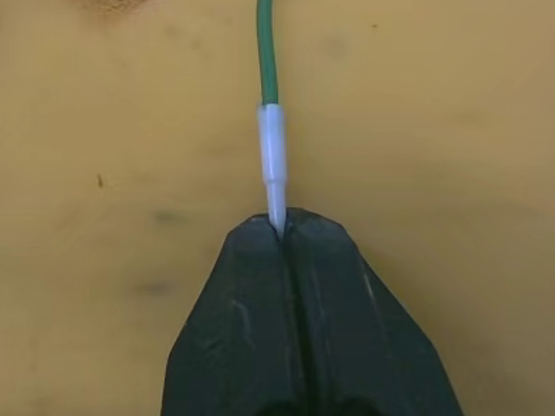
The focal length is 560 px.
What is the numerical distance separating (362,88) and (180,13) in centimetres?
4.0

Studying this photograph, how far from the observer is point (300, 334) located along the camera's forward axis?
7.1cm

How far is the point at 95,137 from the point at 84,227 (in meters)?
0.019

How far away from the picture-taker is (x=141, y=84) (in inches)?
4.34

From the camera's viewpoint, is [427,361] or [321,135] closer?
[427,361]

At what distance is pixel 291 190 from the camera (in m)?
0.102

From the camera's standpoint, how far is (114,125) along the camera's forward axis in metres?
0.111

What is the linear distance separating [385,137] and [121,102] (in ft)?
0.174

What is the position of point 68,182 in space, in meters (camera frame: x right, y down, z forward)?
(-0.042, -0.005, 0.108)

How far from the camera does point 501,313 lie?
0.315 feet

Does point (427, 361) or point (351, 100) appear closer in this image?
point (427, 361)

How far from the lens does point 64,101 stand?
4.42 inches

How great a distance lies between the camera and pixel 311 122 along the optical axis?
0.105m

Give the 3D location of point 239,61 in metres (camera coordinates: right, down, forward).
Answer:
(-0.008, -0.029, 0.110)

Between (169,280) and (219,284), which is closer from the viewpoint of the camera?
(219,284)

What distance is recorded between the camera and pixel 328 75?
10.7cm

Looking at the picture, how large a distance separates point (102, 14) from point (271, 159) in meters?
0.048

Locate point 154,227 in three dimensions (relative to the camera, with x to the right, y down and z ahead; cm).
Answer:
(-2.4, 0.4, 10.5)

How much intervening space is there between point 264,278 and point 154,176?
0.042m

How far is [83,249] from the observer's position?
105 mm
